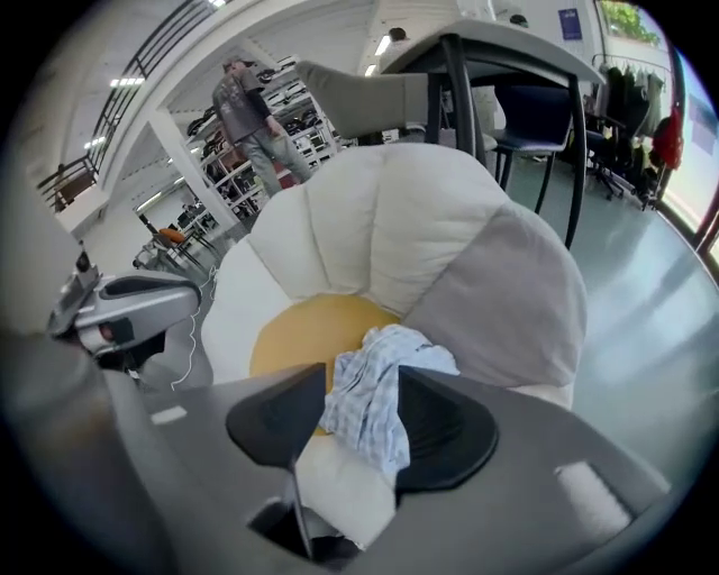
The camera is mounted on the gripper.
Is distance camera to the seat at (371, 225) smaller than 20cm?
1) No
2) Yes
1
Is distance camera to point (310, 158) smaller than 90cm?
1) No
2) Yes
1
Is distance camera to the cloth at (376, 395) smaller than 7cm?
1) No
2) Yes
1
